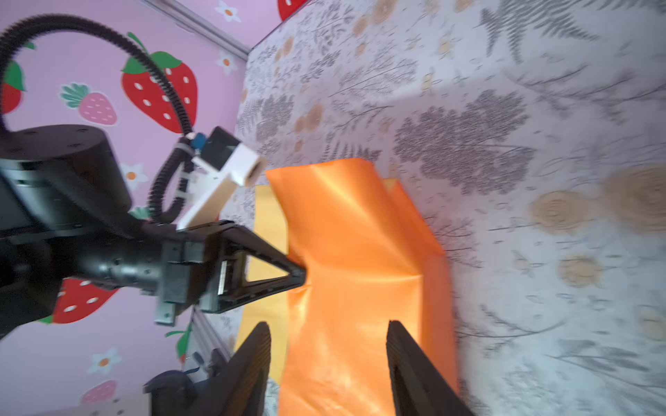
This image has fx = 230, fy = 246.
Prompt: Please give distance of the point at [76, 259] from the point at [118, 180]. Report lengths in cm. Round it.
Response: Approximately 7 cm.

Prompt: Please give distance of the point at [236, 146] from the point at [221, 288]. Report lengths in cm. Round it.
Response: Approximately 11 cm.

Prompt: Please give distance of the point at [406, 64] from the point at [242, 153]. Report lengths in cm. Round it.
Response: Approximately 22 cm.

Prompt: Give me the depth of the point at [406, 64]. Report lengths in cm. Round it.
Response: Approximately 28 cm.

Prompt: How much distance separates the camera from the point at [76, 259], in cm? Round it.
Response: Approximately 18 cm.

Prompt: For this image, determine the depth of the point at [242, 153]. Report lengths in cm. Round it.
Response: Approximately 20 cm.

